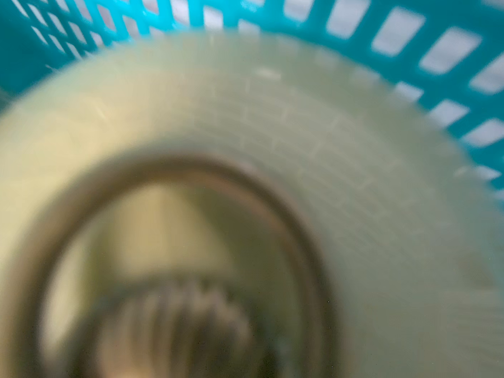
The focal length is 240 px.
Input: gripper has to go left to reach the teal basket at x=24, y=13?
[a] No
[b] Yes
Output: [b] Yes
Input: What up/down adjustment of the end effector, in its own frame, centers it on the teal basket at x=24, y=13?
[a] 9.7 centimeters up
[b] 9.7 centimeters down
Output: [a] 9.7 centimeters up
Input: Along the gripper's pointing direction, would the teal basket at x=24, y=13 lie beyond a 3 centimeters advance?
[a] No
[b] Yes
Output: [b] Yes
